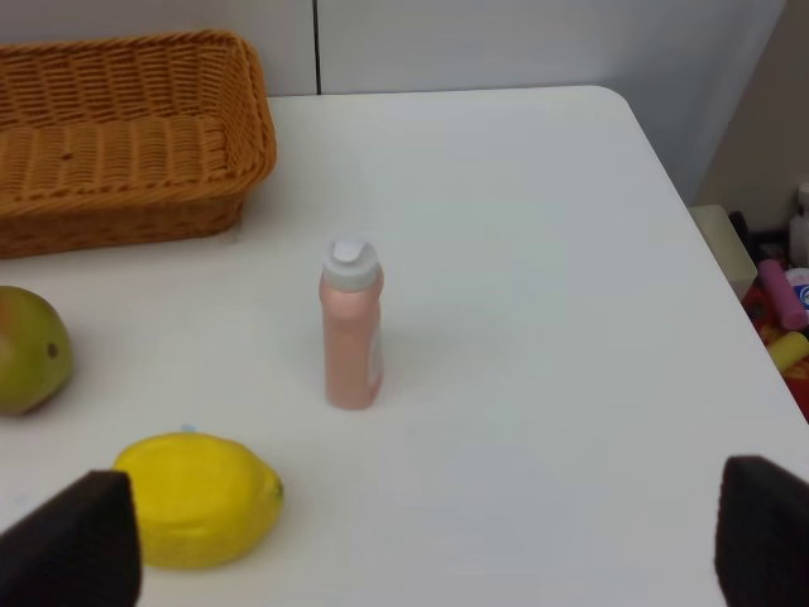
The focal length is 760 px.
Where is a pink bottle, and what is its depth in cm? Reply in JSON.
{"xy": [352, 326], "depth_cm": 40.7}
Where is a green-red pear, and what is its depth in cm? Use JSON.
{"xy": [28, 348], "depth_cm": 41.0}
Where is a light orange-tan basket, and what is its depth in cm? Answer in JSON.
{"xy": [128, 141], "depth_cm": 60.7}
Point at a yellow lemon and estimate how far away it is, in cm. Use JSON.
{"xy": [204, 497], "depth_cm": 35.0}
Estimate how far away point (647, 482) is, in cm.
43.0
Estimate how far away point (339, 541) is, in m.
0.395
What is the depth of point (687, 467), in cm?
43.9
